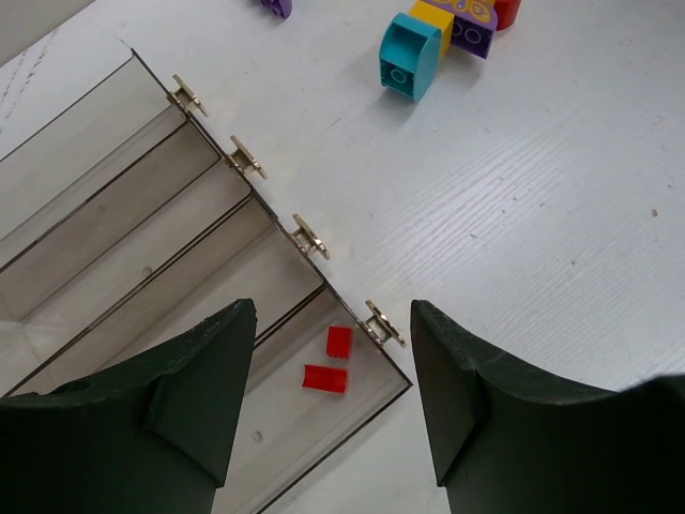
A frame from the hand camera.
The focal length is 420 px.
(1) please estimate depth for the binned red bricks at pixel [324, 378]
[centimetres]
Solution: approximately 30.1 cm
(2) Where along the depth axis is point [145, 265], counting from the camera in centimetres?
Solution: approximately 34.3 cm
(3) Estimate, in the real 3D scene, the distance from point [145, 265] to the binned red bricks at pixel [324, 378]. [centimetres]
Solution: approximately 17.6 cm
(4) Point [398, 280] — depth in centimetres?
Solution: approximately 31.5 cm
(5) What's the depth of point [422, 47] in this frame in centimetres?
Solution: approximately 29.7 cm
(6) Is point [563, 253] set back farther from the camera than point [262, 165]? (Y/N)
Solution: N
